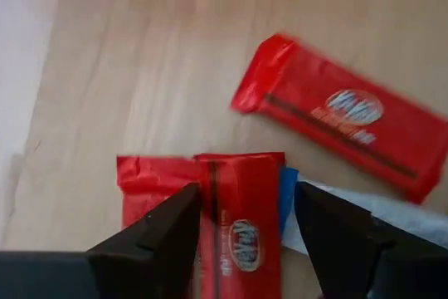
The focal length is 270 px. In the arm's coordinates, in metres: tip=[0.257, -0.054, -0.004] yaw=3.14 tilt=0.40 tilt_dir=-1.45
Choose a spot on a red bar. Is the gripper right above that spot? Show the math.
Red bar: pixel (236, 224)
Where the gripper would land: (246, 198)
Error right in the image ≈ -0.004 m
Error up in the image ≈ -0.010 m
Image right, in the arm's axes = (cos(yaw), sin(yaw)) = (cos(3.14), sin(3.14)) = (-1.000, 0.002)
Image up, in the arm's axes = (-sin(yaw), cos(yaw)) = (-0.002, -1.000)
Move = error right × image right + error up × image up = -0.004 × (-1.000, 0.002) + (-0.010) × (-0.002, -1.000) = (0.004, 0.010) m
New position = tip + move = (0.257, -0.054) + (0.004, 0.010) = (0.261, -0.044) m
Length of the move = √(0.004² + 0.010²) = 0.011 m
Lined up (within 0.02 m)? 0.011 < 0.02, so yes
